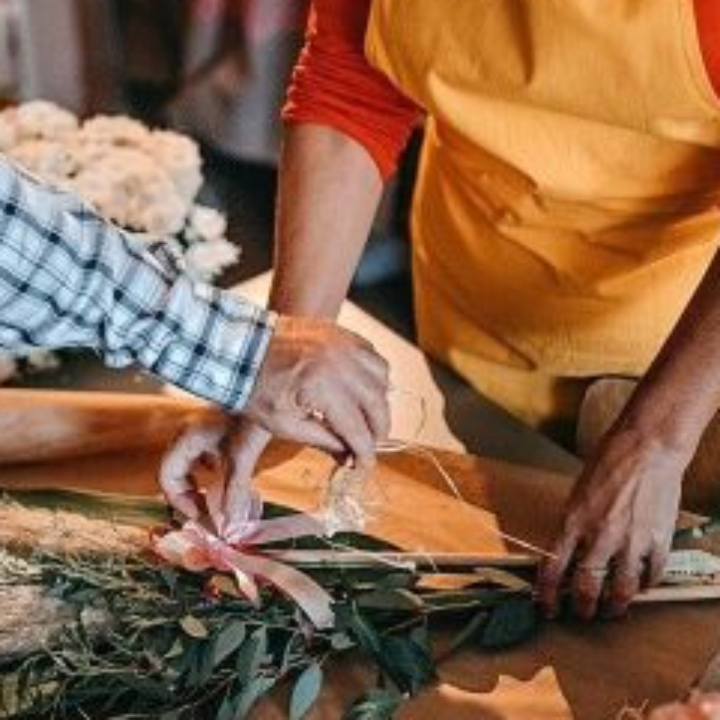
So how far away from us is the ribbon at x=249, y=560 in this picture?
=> 1828 mm
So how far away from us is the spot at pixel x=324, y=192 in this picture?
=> 2023 mm
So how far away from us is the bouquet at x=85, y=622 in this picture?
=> 1779 mm
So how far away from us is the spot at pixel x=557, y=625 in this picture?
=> 1810 mm
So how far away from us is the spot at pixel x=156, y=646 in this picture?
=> 1767 mm
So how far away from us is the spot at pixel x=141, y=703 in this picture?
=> 1746 mm
